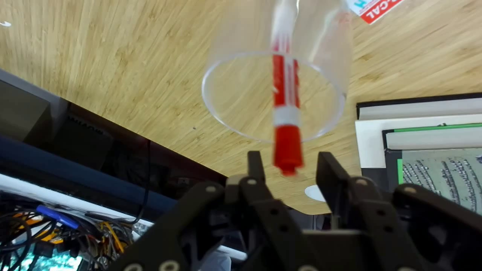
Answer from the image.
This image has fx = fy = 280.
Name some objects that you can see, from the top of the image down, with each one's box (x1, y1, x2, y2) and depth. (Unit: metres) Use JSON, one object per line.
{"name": "clear plastic cup", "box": [202, 0, 352, 142], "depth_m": 0.175}
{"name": "book", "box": [386, 148, 482, 214], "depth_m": 0.303}
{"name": "blue pen", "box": [36, 205, 79, 229], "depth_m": 0.690}

